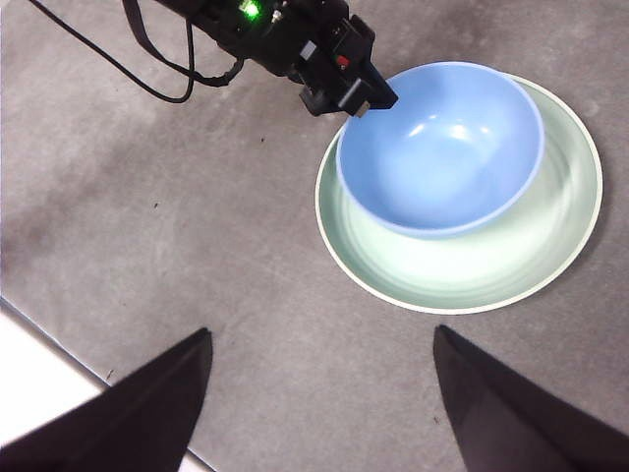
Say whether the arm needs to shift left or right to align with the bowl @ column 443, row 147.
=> right
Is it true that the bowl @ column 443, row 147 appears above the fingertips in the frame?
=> yes
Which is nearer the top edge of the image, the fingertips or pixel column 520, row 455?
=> the fingertips
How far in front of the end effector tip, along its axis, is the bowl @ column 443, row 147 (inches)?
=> roughly 10.2 inches
